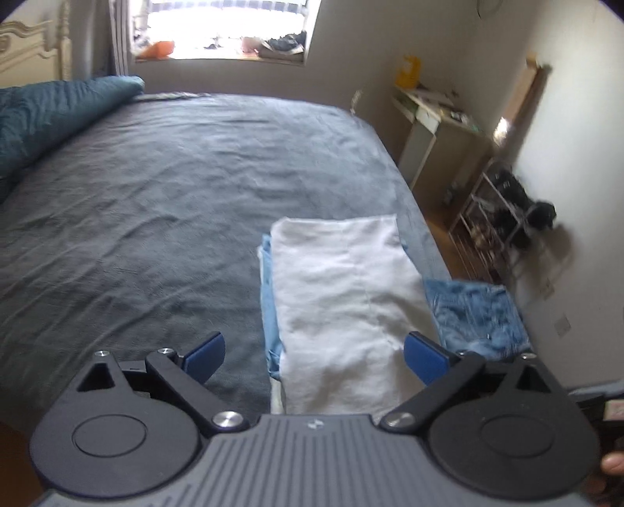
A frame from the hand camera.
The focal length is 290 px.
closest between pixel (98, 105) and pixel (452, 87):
pixel (98, 105)
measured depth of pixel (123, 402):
0.06 m
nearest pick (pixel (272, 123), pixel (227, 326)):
pixel (227, 326)
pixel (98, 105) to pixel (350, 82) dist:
1.71 m
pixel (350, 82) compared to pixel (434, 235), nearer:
pixel (434, 235)
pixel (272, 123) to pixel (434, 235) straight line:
1.04 m
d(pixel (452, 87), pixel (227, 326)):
2.34 m
